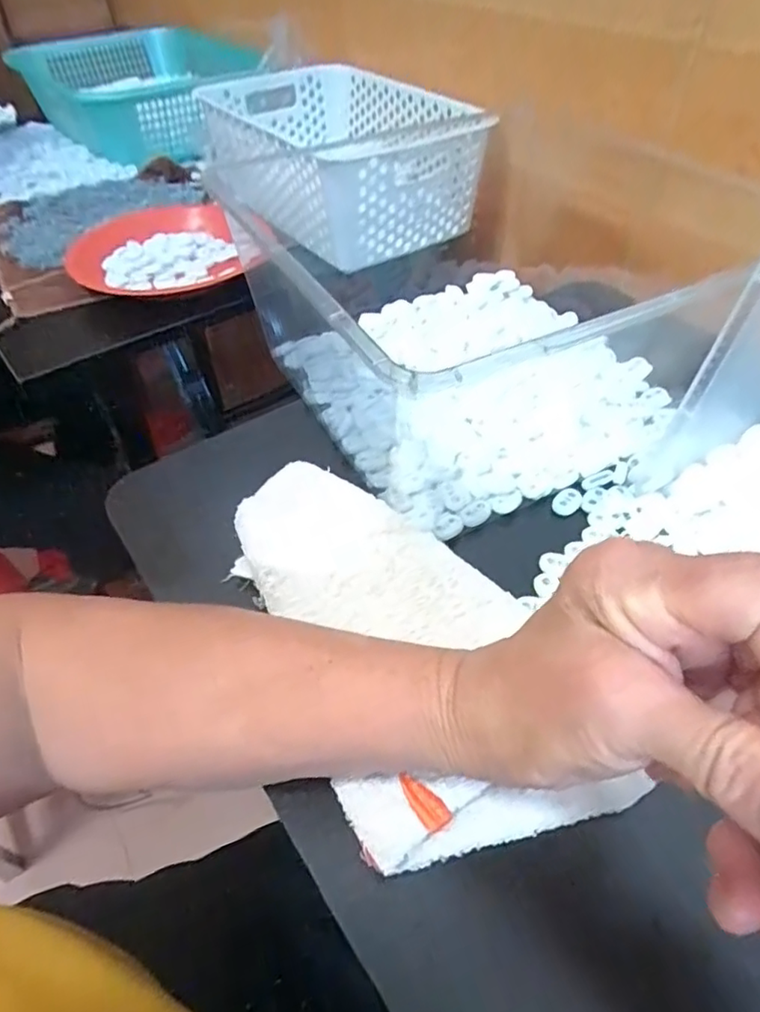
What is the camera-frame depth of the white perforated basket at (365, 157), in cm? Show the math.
Edge pixels: (195, 96), (477, 187)
True size parallel to the image plane ≈ 32.7 cm
Size in the image = √((477 - 195)² + (187 - 96)²) = 296 px
Focal length ≈ 600 px
Depth = focal length × true size / size in the image = 600 × 32.7 / 296 = 66.3 cm
